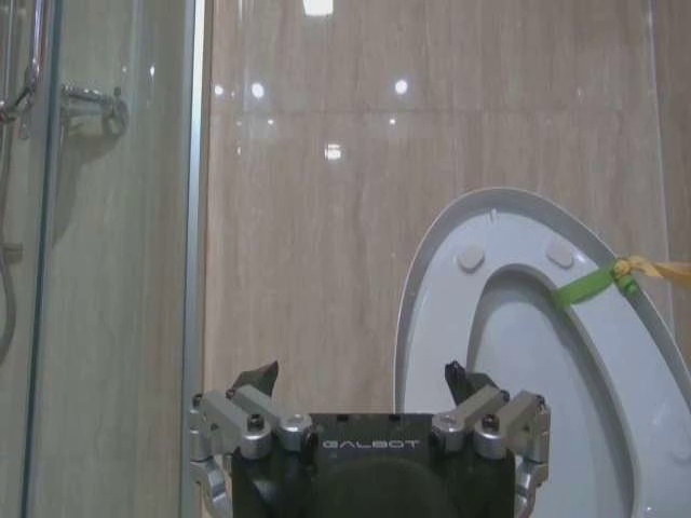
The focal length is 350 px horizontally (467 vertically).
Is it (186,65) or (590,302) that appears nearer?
(590,302)

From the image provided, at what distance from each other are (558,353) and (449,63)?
58.0 centimetres

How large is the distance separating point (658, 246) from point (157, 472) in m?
1.126

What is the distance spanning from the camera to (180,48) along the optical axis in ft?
2.618

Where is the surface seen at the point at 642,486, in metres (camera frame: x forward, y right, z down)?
(0.413, 0.349, 0.197)

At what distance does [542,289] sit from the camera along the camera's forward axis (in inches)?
20.95

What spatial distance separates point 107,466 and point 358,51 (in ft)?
2.779

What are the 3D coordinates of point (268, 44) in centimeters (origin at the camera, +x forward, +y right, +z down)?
(88.1, -20.3, -41.6)

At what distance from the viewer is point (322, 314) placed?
766 mm

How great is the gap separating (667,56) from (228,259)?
107.6 centimetres

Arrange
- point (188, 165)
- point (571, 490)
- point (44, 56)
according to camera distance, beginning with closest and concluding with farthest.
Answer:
point (44, 56)
point (571, 490)
point (188, 165)

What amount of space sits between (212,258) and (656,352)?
79.6 cm

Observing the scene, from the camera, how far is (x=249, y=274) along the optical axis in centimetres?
78.4

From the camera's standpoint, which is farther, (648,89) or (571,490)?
(648,89)

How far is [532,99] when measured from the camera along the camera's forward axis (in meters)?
0.829

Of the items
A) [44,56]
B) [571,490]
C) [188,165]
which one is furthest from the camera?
[188,165]

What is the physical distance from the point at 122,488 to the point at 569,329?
80.6 centimetres

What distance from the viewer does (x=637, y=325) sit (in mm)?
476

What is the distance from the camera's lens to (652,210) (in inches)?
30.35

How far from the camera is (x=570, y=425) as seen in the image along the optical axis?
0.497 meters

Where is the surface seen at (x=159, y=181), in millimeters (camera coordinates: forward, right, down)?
(747, -405, -133)

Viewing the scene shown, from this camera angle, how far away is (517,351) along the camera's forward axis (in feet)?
1.741

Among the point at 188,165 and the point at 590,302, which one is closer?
the point at 590,302
